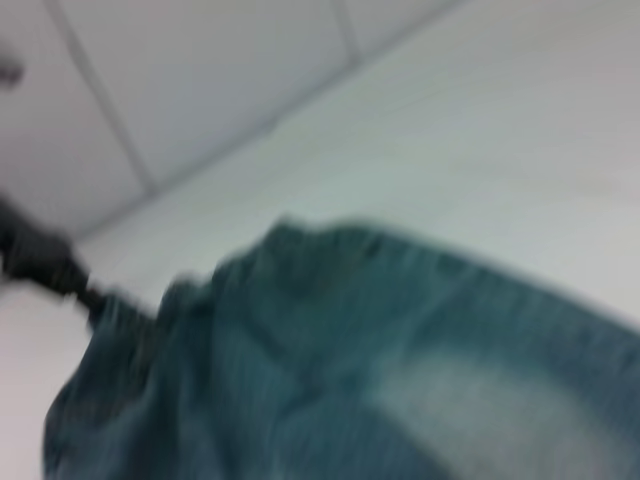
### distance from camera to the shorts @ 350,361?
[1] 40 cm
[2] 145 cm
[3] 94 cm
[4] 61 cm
1

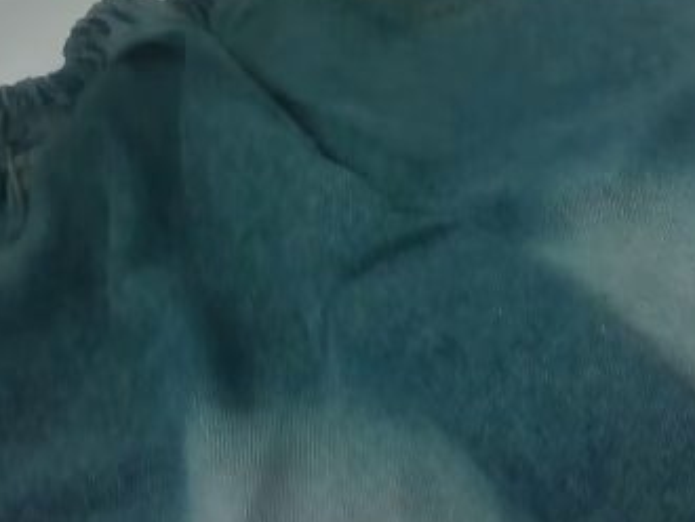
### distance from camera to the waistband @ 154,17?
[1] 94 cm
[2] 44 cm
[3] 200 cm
2

